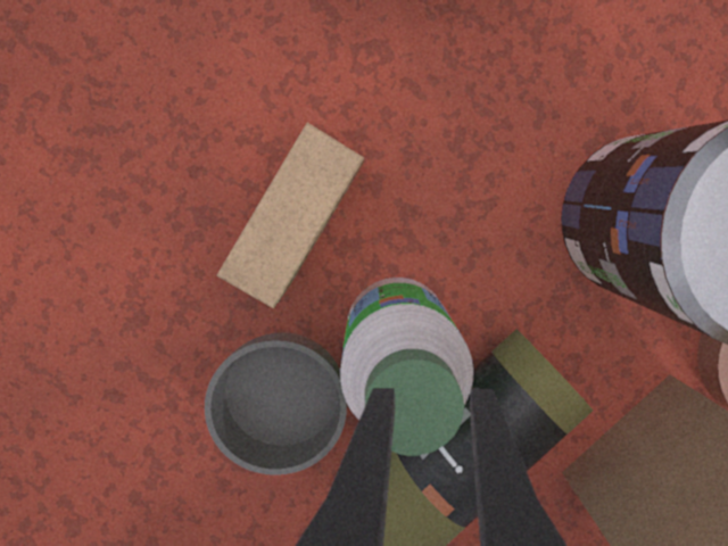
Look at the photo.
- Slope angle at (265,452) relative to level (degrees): 84°
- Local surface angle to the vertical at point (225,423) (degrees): 5°
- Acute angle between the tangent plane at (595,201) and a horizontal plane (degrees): 90°
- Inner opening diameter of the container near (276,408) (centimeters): 5 centimeters
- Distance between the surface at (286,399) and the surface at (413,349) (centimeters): 12 centimeters
